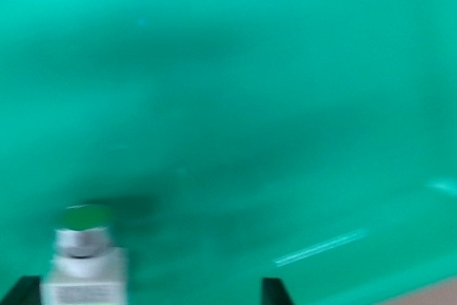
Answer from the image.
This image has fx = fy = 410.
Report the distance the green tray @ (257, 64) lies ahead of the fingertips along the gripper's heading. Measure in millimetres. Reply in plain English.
About 41 millimeters, forward only.
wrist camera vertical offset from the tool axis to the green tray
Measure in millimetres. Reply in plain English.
93 millimeters up in the wrist view.
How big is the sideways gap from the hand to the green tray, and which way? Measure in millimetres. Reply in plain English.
49 millimeters to the right or so.
